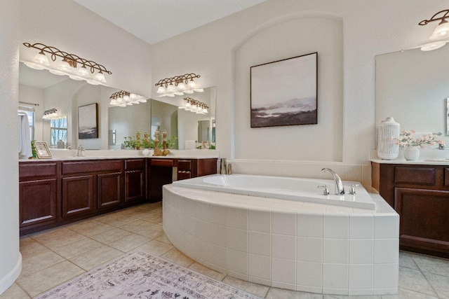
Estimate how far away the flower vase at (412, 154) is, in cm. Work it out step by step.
Opposite edges: (403, 153), (419, 153)
Actual size: about 14.7 cm
Size in the image = 419 - 403 = 16 px
Focal length: about 210 px
Distance from the camera = focal length * actual size / size in the image = 210 * 14.7 / 16 = 192.9 cm
